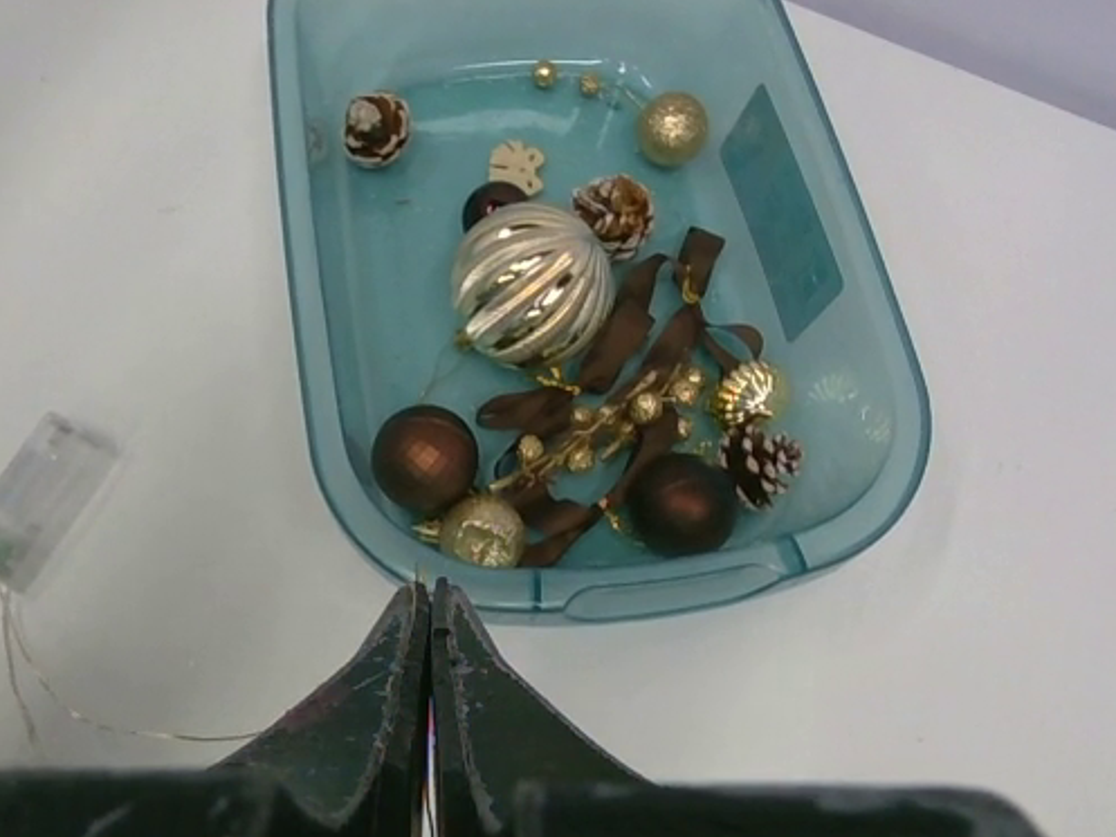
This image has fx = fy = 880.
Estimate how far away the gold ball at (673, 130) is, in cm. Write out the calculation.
Real size ~ 3.8 cm
Edge pixels: (673, 93), (673, 167)
Apparent size = 167 - 93 = 74 px
Depth = focal length * real size / apparent size = 880 * 3.8 / 74 = 45.2 cm
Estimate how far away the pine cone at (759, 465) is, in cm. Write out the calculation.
Real size ~ 3.5 cm
Edge pixels: (724, 442), (787, 484)
Apparent size = sqrt((787 - 724)**2 + (484 - 442)**2) = 76 px
Depth = focal length * real size / apparent size = 880 * 3.5 / 76 = 40.5 cm
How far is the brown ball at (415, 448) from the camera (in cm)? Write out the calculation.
Real size ~ 4.7 cm
Edge pixels: (387, 420), (463, 496)
Apparent size = sqrt((463 - 387)**2 + (496 - 420)**2) = 107 px
Depth = focal length * real size / apparent size = 880 * 4.7 / 107 = 38.7 cm
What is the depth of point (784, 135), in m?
0.419
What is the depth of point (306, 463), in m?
0.417
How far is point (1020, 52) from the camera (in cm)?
52.2
